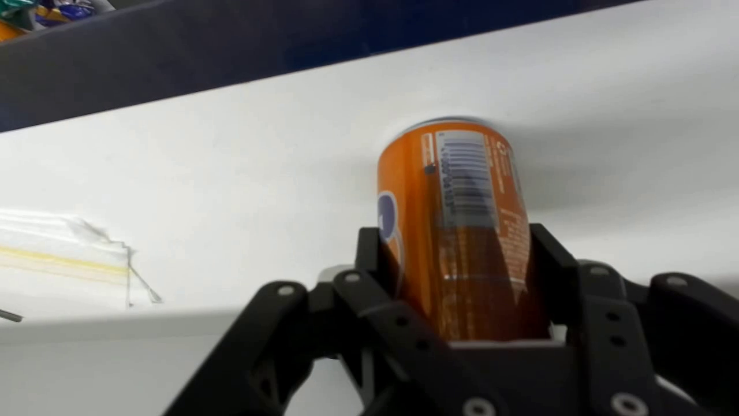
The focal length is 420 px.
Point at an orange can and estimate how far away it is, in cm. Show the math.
Location: (456, 179)
Edge pixels: (387, 249), (527, 221)
Size in the image = √((527 − 387)² + (249 − 221)²) = 143 px
Physical size ≈ 4.9 cm
Distance = focal length × physical size ÷ size in the image = 420 × 4.9 ÷ 143 = 14.4 cm
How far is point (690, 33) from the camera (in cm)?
12.8
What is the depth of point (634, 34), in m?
0.129
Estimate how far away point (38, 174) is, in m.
0.200
